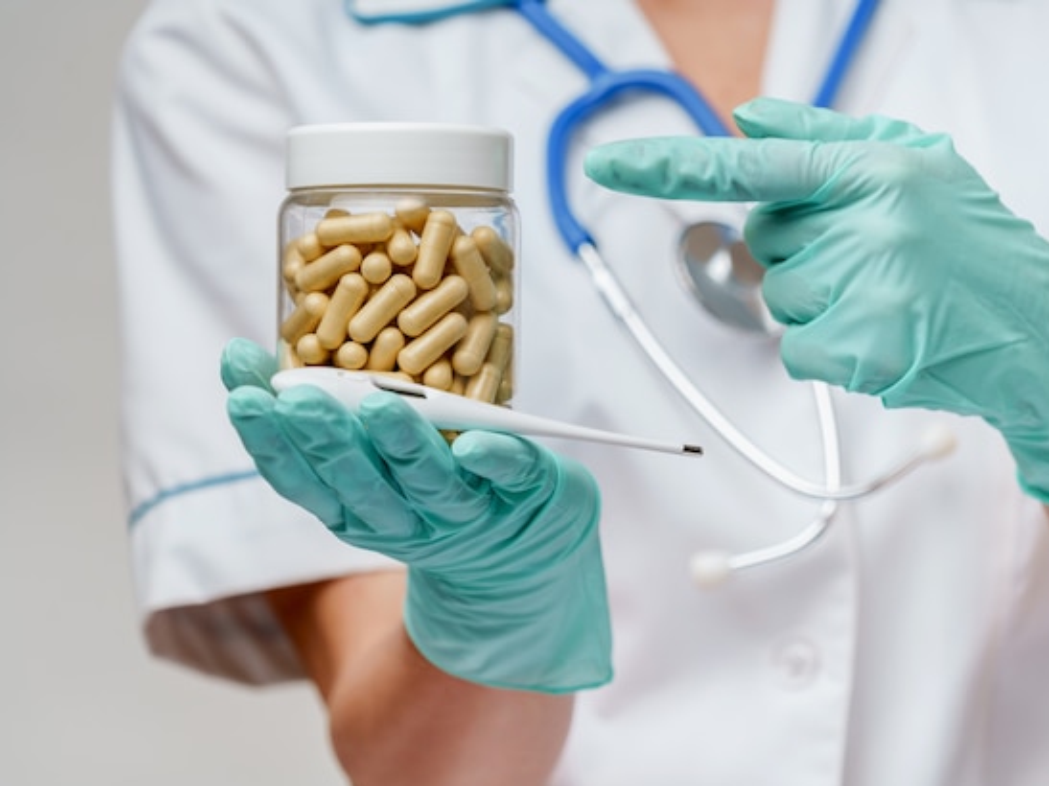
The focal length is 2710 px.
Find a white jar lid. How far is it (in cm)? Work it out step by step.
Position in the image: (399, 156)
Opposite edges: (288, 154), (511, 158)
Span in the image = sqrt((511 - 288)**2 + (158 - 154)**2) = 223 px
Real span ~ 6.3 cm
Depth = focal length * real span / span in the image = 2710 * 6.3 / 223 = 76.6 cm
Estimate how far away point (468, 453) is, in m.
0.749
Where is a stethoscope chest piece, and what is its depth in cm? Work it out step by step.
Position in the image: (723, 277)
Opposite edges: (687, 227), (766, 334)
Span in the image = sqrt((766 - 687)**2 + (334 - 227)**2) = 133 px
Real span ~ 4.6 cm
Depth = focal length * real span / span in the image = 2710 * 4.6 / 133 = 93.7 cm
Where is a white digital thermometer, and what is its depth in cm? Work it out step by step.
Position in the image: (459, 407)
Opposite edges: (279, 372), (700, 453)
Span in the image = sqrt((700 - 279)**2 + (453 - 372)**2) = 429 px
Real span ~ 11.9 cm
Depth = focal length * real span / span in the image = 2710 * 11.9 / 429 = 75.2 cm
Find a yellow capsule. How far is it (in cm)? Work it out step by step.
Position in the image: (434, 248)
Opposite edges: (422, 288), (445, 211)
Span in the image = sqrt((445 - 422)**2 + (288 - 211)**2) = 80 px
Real span ~ 2.2 cm
Depth = focal length * real span / span in the image = 2710 * 2.2 / 80 = 74.5 cm
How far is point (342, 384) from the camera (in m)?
0.753
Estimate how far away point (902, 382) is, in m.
0.783
